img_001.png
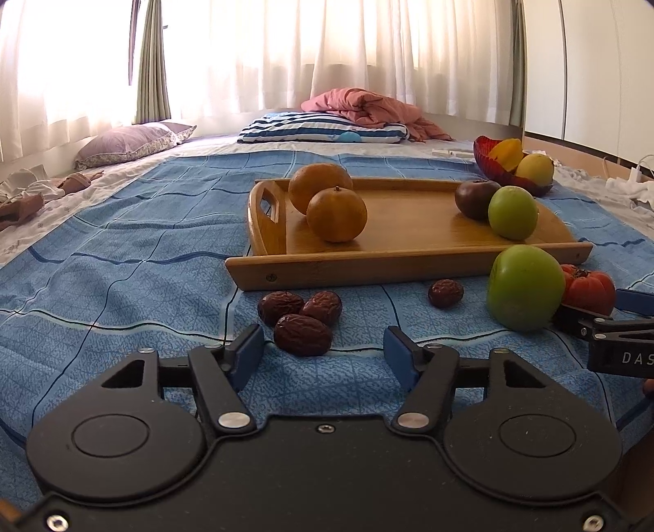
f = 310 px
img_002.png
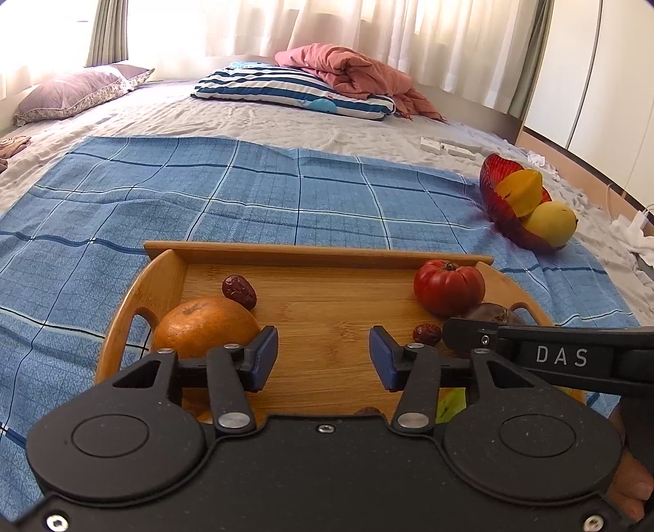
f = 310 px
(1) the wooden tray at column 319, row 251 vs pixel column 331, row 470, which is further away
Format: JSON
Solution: {"estimate": "wooden tray at column 319, row 251"}
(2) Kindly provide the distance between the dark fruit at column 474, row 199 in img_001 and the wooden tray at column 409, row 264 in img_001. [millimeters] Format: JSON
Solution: {"estimate_mm": 177}
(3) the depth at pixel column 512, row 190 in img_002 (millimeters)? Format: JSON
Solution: {"estimate_mm": 453}
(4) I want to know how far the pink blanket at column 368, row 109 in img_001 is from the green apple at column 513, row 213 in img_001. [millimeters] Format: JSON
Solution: {"estimate_mm": 1048}
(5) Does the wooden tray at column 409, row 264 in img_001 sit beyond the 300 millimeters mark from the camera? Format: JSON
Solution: {"estimate": false}
